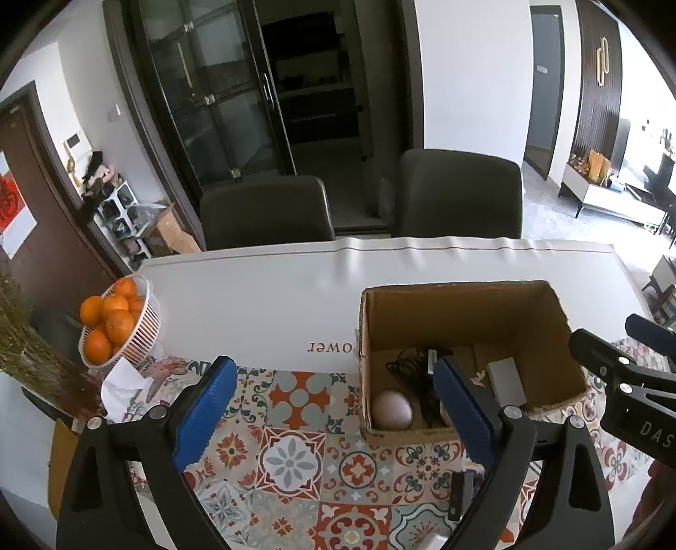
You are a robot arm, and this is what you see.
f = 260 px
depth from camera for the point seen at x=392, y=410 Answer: Roughly 28.6 cm
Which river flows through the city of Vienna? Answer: The Danube
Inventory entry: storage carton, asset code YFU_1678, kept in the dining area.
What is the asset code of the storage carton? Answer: YFU_1678
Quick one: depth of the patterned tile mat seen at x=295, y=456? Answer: Roughly 30.0 cm
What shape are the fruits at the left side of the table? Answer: The fruits are round.
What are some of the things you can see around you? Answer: I can see a table with a patterned covering, a cardboard box, a basket of oranges, two dark chairs and a sliding glass door.
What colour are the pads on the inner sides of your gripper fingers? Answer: The pads are blue.
